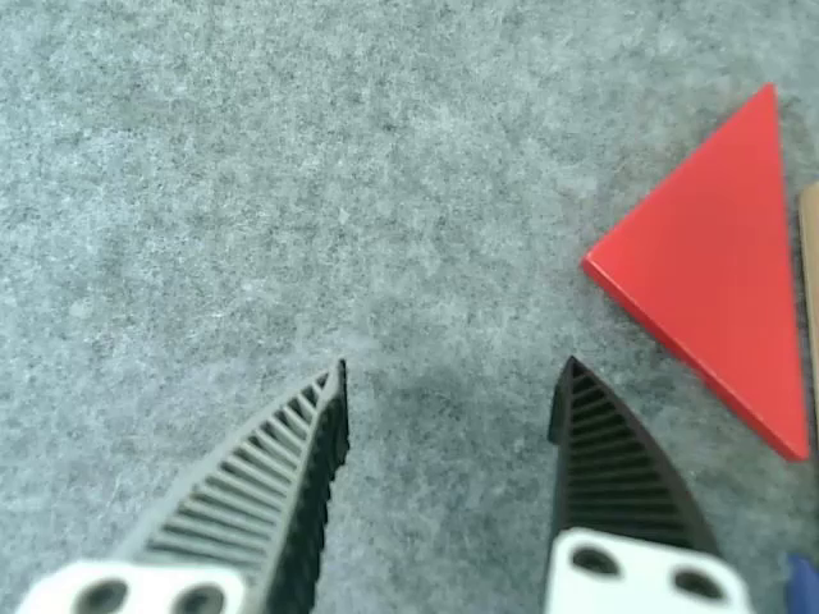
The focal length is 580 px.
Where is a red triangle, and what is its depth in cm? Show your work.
Location: (717, 269)
Opposite edges: (605, 289), (790, 271)
Apparent size = √((790 - 605)² + (289 - 271)²) = 186 px
Physical size ≈ 4.5 cm
Distance from the camera = focal length × physical size / apparent size = 580 × 4.5 / 186 = 14.0 cm
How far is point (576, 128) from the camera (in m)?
0.163
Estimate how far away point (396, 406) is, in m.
0.150
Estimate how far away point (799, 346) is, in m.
0.146
